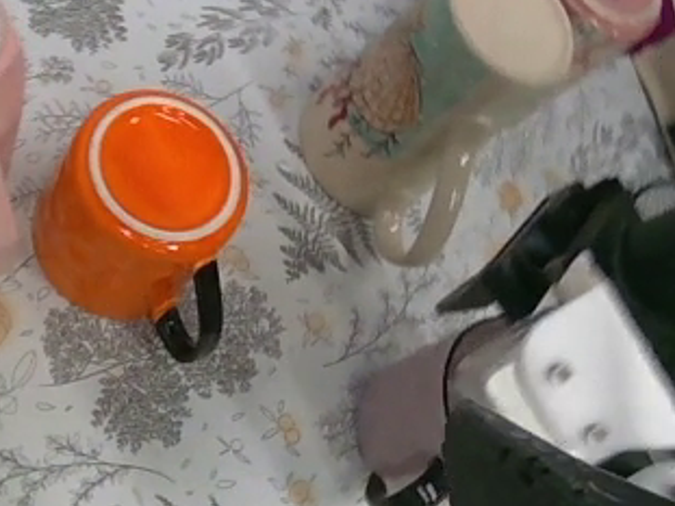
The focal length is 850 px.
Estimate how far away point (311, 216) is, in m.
0.496
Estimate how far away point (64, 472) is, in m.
0.400
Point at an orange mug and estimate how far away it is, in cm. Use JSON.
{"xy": [146, 203], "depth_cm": 36.3}
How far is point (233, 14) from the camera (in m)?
0.518
